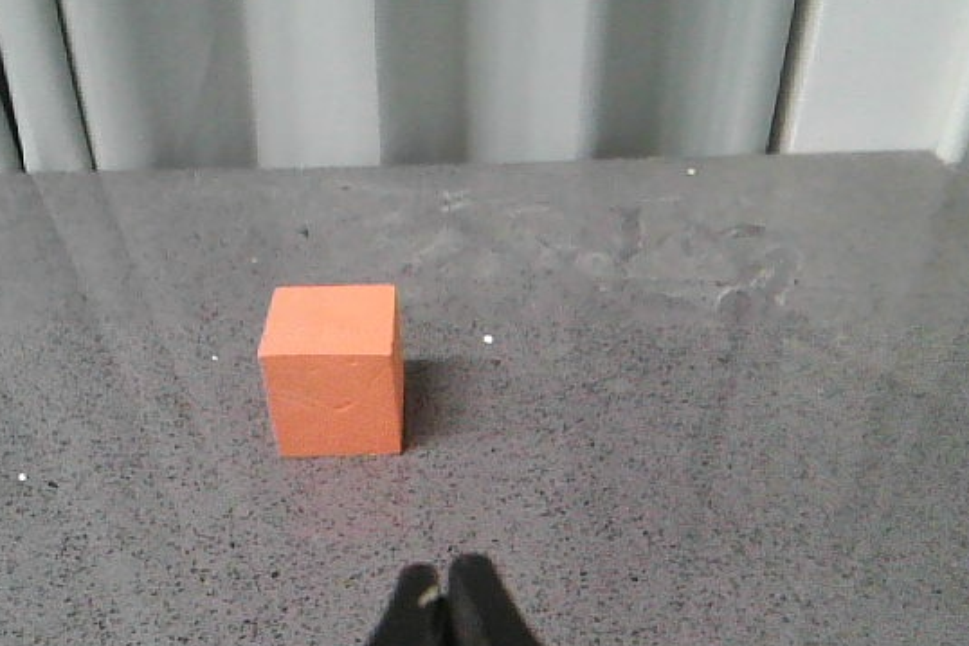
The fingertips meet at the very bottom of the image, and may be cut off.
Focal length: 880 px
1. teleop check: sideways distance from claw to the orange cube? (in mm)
left 55 millimetres
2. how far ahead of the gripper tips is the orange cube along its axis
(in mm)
273 millimetres
